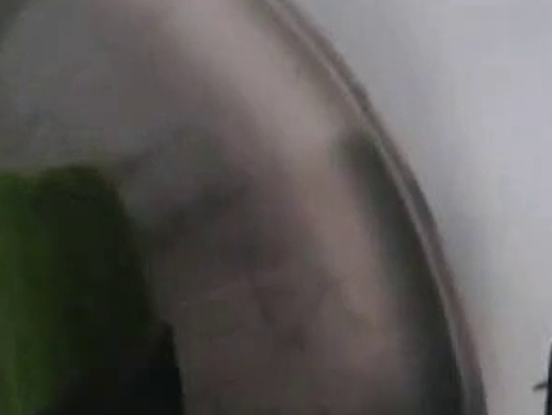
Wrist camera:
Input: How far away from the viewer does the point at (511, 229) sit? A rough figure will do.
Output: 0.18 metres, roughly.
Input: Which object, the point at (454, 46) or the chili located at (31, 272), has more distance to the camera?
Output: The point at (454, 46), it's more distant.
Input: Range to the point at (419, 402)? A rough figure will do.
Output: 0.17 metres, roughly.
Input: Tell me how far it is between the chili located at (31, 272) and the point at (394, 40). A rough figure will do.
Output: About 0.09 metres, straight-line.
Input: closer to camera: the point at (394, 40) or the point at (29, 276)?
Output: The point at (29, 276) is in front.
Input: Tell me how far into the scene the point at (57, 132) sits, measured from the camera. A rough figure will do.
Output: Estimated at 0.18 metres.
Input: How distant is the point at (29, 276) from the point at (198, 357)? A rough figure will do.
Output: approx 0.03 metres
